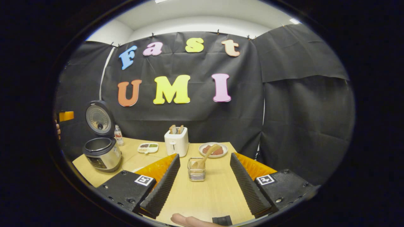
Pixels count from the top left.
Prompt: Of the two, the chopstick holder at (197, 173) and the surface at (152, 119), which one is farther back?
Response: surface at (152, 119)

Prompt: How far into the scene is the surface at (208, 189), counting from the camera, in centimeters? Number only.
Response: 31.8

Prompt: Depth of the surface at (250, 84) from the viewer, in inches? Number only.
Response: 35.4

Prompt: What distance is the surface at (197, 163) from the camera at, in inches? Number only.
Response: 16.4

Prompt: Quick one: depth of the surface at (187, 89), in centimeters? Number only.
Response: 88.8

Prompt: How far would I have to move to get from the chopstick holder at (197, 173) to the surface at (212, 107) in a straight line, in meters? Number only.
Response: 0.651

